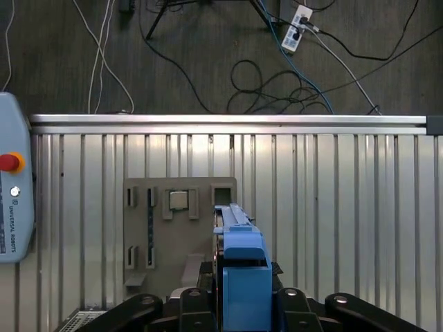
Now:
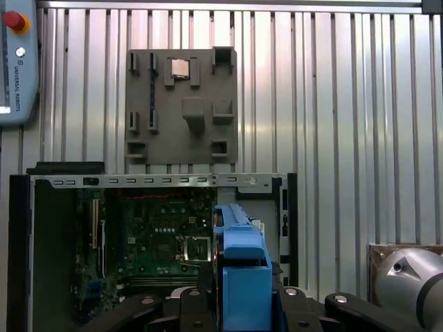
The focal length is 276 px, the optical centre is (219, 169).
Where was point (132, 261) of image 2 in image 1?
out of view
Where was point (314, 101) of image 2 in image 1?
[316, 227]
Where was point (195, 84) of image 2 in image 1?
[194, 217]
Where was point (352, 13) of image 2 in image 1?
[356, 134]
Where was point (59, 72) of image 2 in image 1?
[55, 201]
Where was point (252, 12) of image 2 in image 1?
[252, 135]
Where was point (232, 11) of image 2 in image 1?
[232, 134]
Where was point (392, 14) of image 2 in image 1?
[396, 135]
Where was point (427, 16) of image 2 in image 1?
[431, 136]
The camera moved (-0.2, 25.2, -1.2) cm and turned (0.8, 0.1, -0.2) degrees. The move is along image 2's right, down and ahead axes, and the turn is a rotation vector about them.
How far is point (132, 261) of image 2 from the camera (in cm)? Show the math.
In image 1: out of view, so can't triangulate
Depth: about 48.9 cm
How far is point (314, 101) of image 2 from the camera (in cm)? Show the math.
In image 1: (316, 227)
Lens distortion: small
With the camera's turn undone = (316, 227) rotated by (-0.8, -0.1, 0.2) degrees = (316, 231)
Parallax in y = 231 - 101 = 130 px
Pixels from centre = 231 - 169 = 62 px
Depth = (focal length * move down - pixels from centre * move ahead) / parallax = (276 * 25.2 - 62 * (-1.2)) / 130 = (6955.2 - (-74.4)) / 130 = 7029.6 / 130 = 54.1 cm
